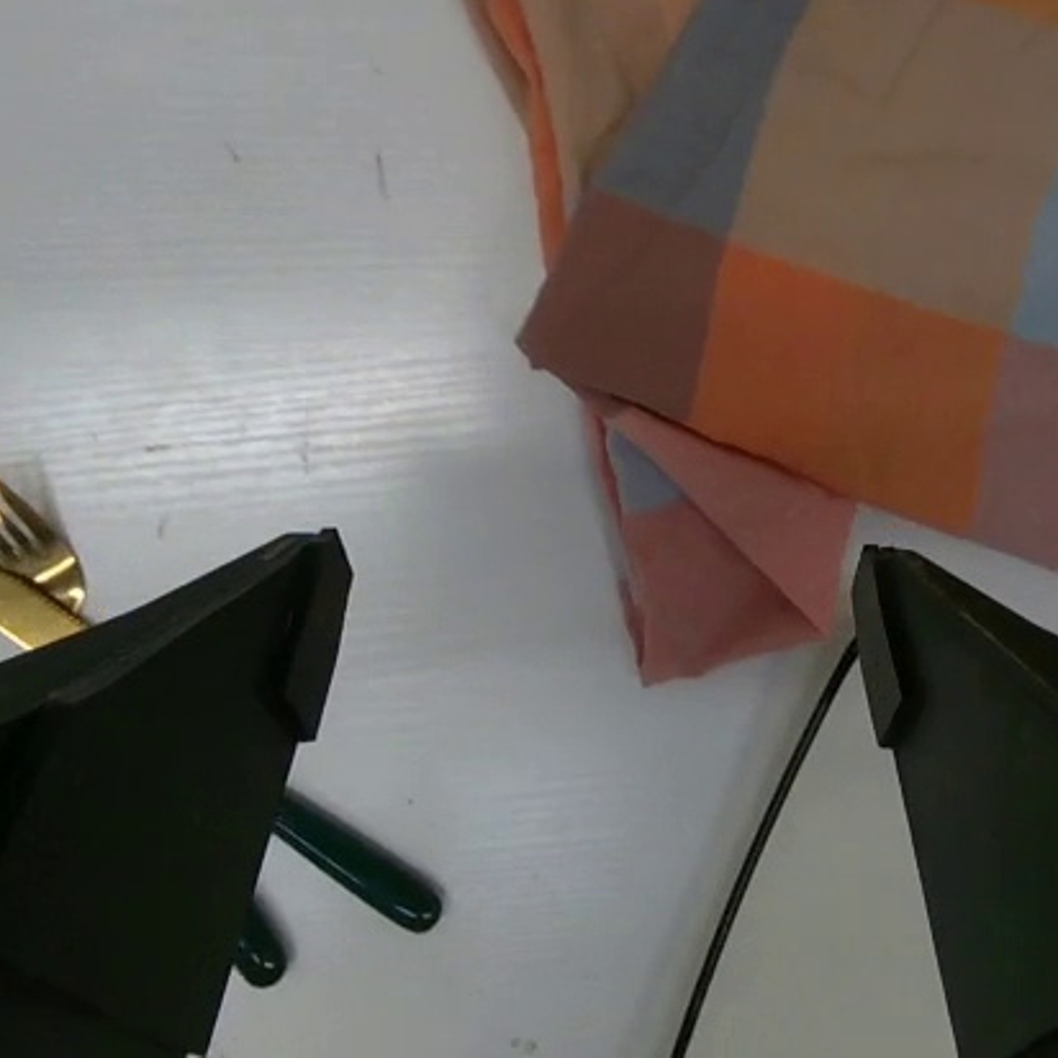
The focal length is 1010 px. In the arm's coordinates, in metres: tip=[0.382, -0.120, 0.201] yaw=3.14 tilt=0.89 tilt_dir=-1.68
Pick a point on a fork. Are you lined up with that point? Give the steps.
Fork: pixel (8, 537)
Going straight down, the gripper lands at: (544, 503)
Error right in the picture ≈ -0.167 m
Error up in the picture ≈ -0.011 m
Picture right, in the arm's axes = (cos(yaw), sin(yaw)) = (cos(3.14), sin(3.14)) = (-1.000, 0.002)
Picture up, in the arm's axes = (-sin(yaw), cos(yaw)) = (-0.002, -1.000)
Move = error right · picture right + error up · picture up = -0.167 · (-1.000, 0.002) + (-0.011) · (-0.002, -1.000) = (0.167, 0.011) m
Target = tip + move = (0.382, -0.120) + (0.167, 0.011) = (0.549, -0.109) m
Distance to move = √(0.167² + 0.011²) = 0.167 m
Lined up (within 0.02 m)? 0.167 ≥ 0.02, so no
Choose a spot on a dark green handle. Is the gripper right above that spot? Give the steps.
Dark green handle: pixel (368, 871)
Going straight down, the gripper lands at: (544, 503)
Error right in the picture ≈ -0.057 m
Error up in the picture ≈ -0.121 m
Picture right, in the arm's axes = (cos(yaw), sin(yaw)) = (cos(3.14), sin(3.14)) = (-1.000, 0.002)
Picture up, in the arm's axes = (-sin(yaw), cos(yaw)) = (-0.002, -1.000)
Move = error right · picture right + error up · picture up = -0.057 · (-1.000, 0.002) + (-0.121) · (-0.002, -1.000) = (0.057, 0.121) m
Target = tip + move = (0.382, -0.120) + (0.057, 0.121) = (0.439, 0.001) m
Distance to move = √(0.057² + 0.121²) = 0.134 m
Lined up (within 0.02 m)? 0.134 ≥ 0.02, so no
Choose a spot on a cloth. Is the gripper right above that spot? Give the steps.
Cloth: pixel (974, 134)
Going straight down, the gripper lands at: (544, 503)
Error right in the picture ≈ 0.140 m
Error up in the picture ≈ 0.122 m
Picture right, in the arm's axes = (cos(yaw), sin(yaw)) = (cos(3.14), sin(3.14)) = (-1.000, 0.002)
Picture up, in the arm's axes = (-sin(yaw), cos(yaw)) = (-0.002, -1.000)
Move = error right · picture right + error up · picture up = 0.140 · (-1.000, 0.002) + 0.122 · (-0.002, -1.000) = (-0.140, -0.122) m
Target = tip + move = (0.382, -0.120) + (-0.140, -0.122) = (0.242, -0.242) m
Distance to move = √((-0.140)² + (-0.122)²) = 0.186 m
Lined up (within 0.02 m)? 0.186 ≥ 0.02, so no
